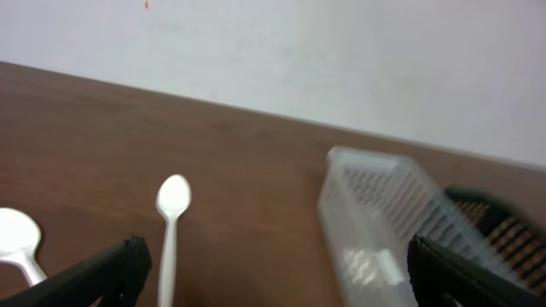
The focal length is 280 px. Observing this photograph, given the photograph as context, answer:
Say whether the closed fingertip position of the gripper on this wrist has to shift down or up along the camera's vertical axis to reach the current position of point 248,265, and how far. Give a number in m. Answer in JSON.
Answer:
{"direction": "down", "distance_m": 0.087}

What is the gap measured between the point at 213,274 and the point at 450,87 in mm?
618

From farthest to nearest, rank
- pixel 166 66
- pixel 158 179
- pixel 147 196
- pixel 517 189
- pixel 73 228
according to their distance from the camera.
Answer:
pixel 517 189 > pixel 166 66 > pixel 158 179 > pixel 147 196 > pixel 73 228

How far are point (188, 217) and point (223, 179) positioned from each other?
0.287 feet

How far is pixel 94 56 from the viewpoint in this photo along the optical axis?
1.800 feet

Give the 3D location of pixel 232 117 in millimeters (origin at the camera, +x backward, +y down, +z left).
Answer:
(-576, -76, 88)

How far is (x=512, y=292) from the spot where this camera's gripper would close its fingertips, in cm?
6.3

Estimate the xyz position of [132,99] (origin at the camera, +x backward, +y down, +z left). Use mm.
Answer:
(-540, -107, 279)

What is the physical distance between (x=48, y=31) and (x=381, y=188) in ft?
2.17

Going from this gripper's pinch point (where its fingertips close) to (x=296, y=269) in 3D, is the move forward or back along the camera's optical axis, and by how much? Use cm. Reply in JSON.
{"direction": "forward", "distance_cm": 21.4}

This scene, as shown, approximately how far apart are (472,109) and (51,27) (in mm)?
900

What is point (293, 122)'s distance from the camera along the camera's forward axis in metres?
0.62

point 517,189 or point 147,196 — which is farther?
point 517,189

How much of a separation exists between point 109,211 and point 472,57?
704 mm

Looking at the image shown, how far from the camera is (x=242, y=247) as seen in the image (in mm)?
317

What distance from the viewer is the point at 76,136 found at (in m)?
0.41

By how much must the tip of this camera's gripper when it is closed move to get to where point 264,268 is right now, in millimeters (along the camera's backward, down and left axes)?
(-206, 91, 10)

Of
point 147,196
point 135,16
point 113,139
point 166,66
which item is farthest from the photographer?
point 166,66

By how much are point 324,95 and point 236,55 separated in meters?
0.20

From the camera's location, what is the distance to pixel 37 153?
36.1 cm

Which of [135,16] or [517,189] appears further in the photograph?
[517,189]

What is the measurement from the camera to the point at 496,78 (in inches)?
23.62

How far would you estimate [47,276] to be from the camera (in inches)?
9.53

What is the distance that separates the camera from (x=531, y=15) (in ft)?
1.75

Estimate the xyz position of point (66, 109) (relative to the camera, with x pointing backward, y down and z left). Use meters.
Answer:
(-0.460, -0.075, 0.350)

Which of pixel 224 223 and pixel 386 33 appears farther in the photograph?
pixel 386 33

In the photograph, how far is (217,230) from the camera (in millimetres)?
328
